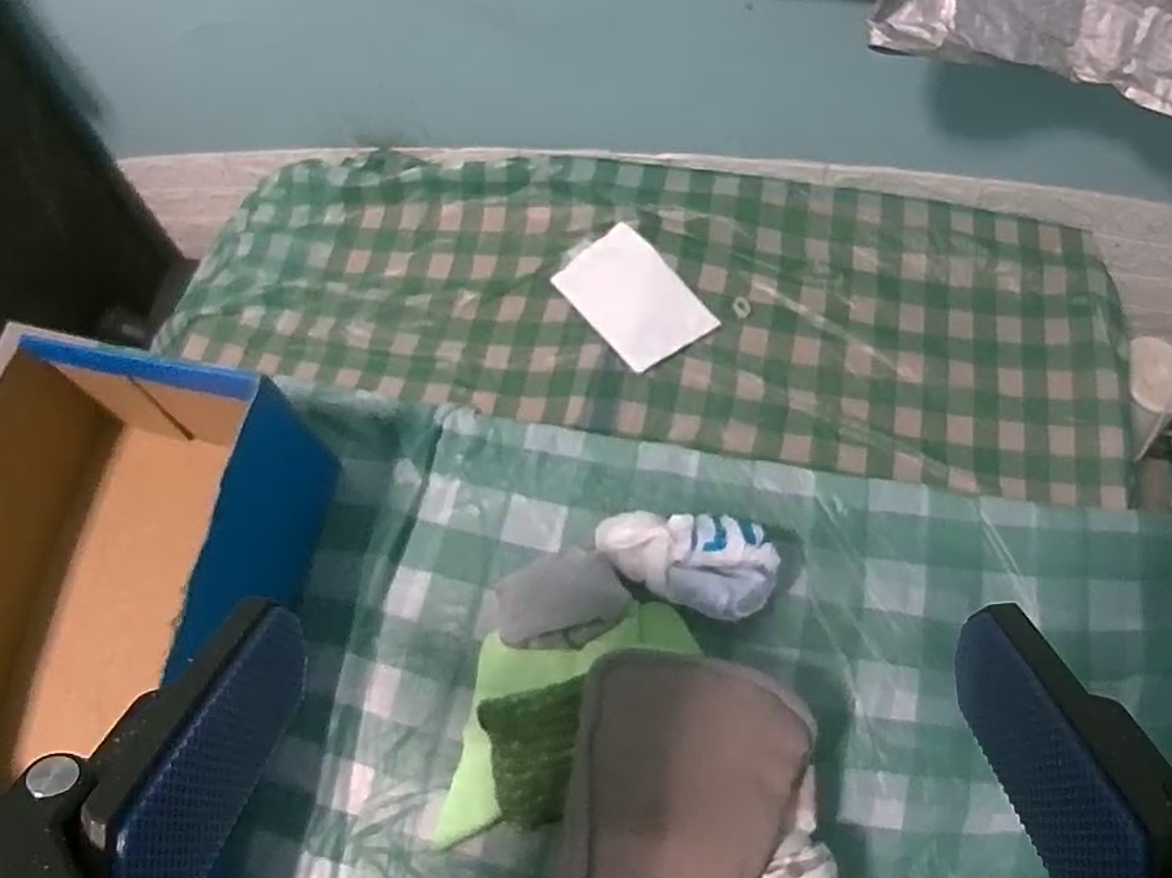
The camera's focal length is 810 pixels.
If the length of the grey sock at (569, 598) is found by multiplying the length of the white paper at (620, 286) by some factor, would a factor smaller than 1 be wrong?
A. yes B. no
B
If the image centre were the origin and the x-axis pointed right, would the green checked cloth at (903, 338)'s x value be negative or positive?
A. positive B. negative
A
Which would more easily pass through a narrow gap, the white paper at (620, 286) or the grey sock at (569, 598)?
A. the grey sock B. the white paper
A
